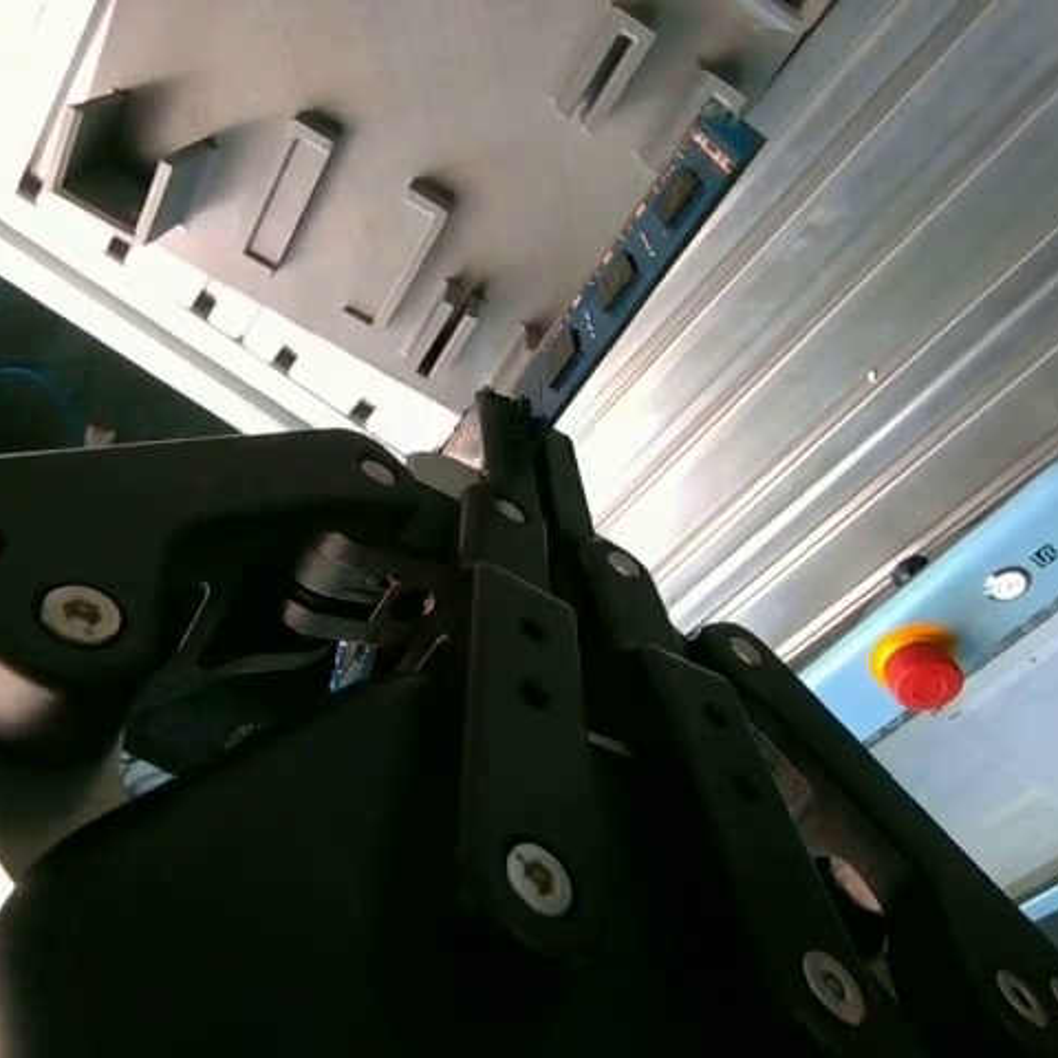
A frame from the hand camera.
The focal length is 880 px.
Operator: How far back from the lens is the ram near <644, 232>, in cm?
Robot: 15.3 centimeters.
